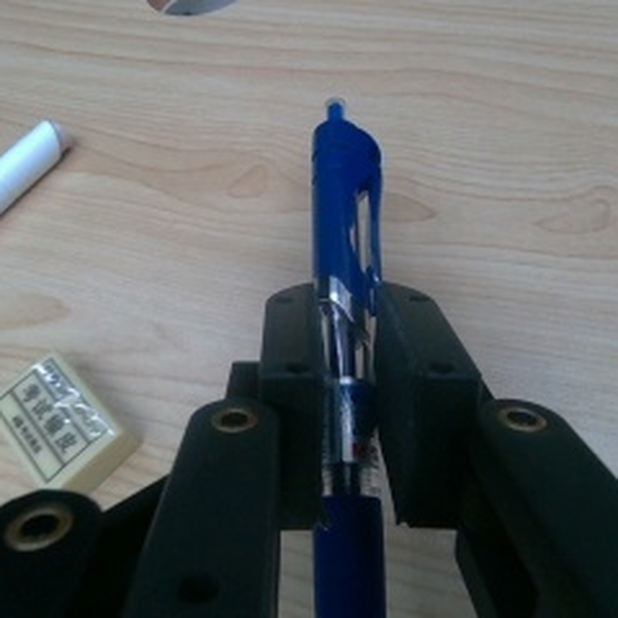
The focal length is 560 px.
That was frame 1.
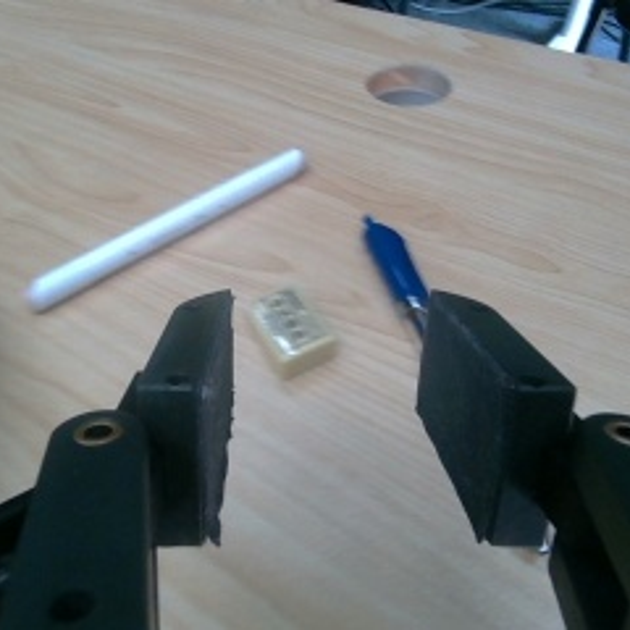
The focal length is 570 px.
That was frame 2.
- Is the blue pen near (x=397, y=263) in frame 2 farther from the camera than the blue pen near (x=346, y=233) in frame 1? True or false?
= true
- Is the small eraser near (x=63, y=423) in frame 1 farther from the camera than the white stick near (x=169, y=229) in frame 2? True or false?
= false
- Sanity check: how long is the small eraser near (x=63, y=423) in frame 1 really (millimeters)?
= 32
